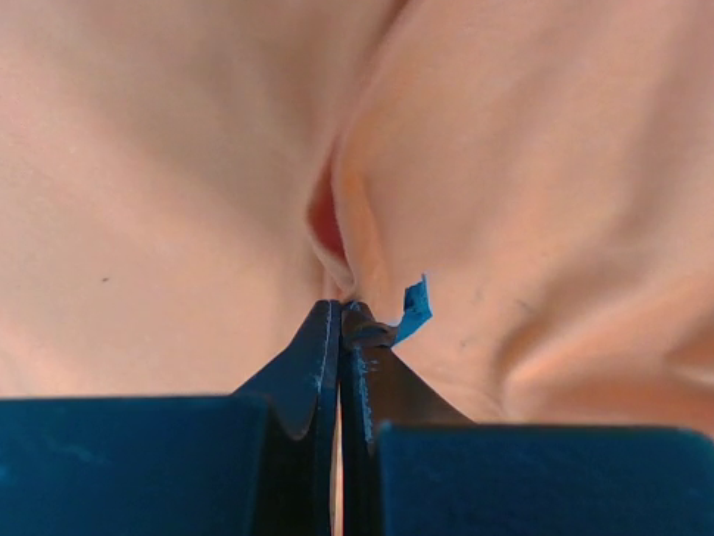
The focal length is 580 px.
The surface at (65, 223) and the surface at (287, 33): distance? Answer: It's about 9.5 cm.
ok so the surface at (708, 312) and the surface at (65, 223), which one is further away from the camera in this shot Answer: It would be the surface at (65, 223).
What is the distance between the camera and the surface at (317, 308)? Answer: Maybe 14.2 cm.
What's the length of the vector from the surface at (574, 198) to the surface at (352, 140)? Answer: About 5.5 cm.
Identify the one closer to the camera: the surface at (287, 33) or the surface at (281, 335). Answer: Pretty sure it's the surface at (287, 33).
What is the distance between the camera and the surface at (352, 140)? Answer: I'd say 14.0 cm.
